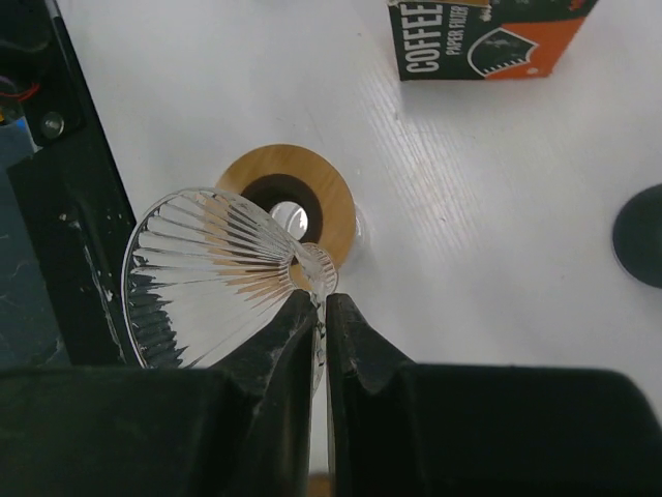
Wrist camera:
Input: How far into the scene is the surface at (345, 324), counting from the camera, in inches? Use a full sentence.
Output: The range from the camera to the surface at (345, 324) is 4.1 in.
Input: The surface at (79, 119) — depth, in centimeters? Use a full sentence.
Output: In this image, the depth of the surface at (79, 119) is roughly 45.9 cm.
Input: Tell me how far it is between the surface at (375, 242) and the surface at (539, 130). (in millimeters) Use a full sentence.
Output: distance from the surface at (375, 242) to the surface at (539, 130) is roughly 177 mm
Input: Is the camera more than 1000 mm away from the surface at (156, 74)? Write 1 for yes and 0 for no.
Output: 0
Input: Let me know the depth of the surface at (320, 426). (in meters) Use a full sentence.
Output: Seen from the camera, the surface at (320, 426) lies at a depth of 0.407 m.
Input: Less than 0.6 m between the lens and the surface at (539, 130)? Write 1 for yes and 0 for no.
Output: 1
